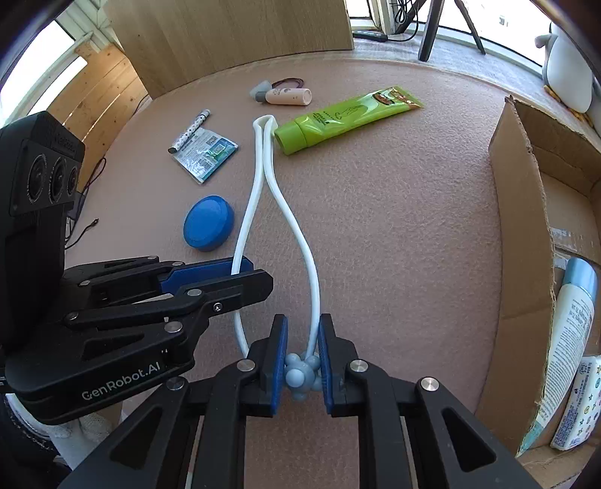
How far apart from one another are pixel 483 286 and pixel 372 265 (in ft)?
0.27

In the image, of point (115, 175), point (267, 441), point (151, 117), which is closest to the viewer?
point (267, 441)

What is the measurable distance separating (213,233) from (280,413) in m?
0.14

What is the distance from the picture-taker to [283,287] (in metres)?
0.16

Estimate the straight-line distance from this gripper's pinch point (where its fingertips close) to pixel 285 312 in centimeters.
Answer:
2.8

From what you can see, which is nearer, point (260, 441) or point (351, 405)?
point (351, 405)

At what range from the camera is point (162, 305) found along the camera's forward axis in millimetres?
81

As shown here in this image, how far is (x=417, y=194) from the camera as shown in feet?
0.50

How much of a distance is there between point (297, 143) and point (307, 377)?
17.3 cm

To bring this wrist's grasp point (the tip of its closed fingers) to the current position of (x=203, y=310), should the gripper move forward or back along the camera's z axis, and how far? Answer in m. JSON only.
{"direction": "back", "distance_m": 0.038}

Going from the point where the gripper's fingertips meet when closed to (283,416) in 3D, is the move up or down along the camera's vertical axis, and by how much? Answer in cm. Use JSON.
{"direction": "down", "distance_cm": 6.8}

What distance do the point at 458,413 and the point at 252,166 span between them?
0.23 m

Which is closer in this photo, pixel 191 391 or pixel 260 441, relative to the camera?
pixel 191 391

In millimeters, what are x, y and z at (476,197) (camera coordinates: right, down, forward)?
(135, -49, 137)

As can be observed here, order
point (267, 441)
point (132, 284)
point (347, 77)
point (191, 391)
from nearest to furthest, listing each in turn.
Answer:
point (191, 391), point (132, 284), point (267, 441), point (347, 77)

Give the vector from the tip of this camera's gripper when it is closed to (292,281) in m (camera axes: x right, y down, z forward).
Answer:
(-0.007, -0.023, 0.030)

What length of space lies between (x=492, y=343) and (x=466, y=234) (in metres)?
0.08

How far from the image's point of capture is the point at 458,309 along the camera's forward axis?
0.399ft

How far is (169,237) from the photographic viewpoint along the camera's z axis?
0.21 m

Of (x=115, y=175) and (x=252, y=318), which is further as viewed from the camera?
(x=115, y=175)

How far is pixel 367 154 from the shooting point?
17.4 centimetres

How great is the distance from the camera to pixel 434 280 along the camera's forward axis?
0.433ft

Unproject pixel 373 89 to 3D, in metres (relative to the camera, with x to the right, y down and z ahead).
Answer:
(0.080, -0.193, 0.200)

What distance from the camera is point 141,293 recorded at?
4.42 inches

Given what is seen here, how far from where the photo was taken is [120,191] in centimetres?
29.2

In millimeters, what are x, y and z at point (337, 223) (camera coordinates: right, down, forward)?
(26, -27, 163)

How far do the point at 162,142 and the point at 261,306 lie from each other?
0.33m
